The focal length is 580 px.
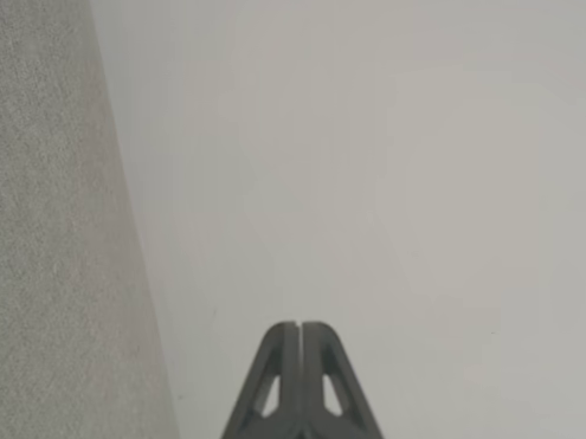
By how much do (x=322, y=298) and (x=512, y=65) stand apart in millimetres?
321

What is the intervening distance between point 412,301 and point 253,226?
0.653 feet

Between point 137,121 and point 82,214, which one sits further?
point 137,121

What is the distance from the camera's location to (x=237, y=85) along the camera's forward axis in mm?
553

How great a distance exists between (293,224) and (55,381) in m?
0.369

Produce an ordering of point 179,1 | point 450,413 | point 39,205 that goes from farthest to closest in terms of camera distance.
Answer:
point 450,413 → point 179,1 → point 39,205

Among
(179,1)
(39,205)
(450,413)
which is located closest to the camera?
(39,205)

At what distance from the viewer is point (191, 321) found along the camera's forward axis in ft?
2.351

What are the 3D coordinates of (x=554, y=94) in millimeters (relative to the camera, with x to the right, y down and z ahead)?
(233, -112, 512)

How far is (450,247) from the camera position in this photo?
612 millimetres

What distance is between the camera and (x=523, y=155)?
1.793 feet

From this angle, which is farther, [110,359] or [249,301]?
[249,301]

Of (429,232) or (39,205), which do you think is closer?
(39,205)

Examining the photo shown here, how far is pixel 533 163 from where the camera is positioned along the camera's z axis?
1.799 ft

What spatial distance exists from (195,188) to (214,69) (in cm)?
13.1

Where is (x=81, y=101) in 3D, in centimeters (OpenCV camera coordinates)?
(-12.0, -6.7, 33.4)

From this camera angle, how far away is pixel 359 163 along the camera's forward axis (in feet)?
1.895

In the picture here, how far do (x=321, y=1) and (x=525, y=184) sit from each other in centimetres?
25.9

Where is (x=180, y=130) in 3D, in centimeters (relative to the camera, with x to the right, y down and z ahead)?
(-11.1, -8.8, 58.2)

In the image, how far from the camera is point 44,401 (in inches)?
10.62

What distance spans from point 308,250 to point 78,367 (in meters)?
0.357

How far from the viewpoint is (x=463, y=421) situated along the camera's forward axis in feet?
2.454

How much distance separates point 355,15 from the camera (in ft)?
1.664
